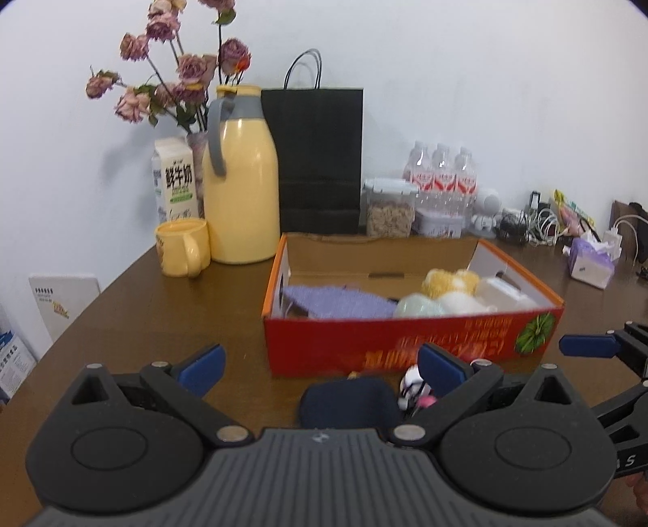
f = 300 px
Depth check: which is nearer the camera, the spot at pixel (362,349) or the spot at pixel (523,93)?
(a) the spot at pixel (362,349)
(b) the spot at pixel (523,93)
(a) the spot at pixel (362,349)
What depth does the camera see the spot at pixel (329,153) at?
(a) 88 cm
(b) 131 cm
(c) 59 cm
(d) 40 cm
(c) 59 cm
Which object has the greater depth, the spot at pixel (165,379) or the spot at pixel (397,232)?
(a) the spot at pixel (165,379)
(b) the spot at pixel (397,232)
(b) the spot at pixel (397,232)
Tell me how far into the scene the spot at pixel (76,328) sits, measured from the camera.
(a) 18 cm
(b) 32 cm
(b) 32 cm
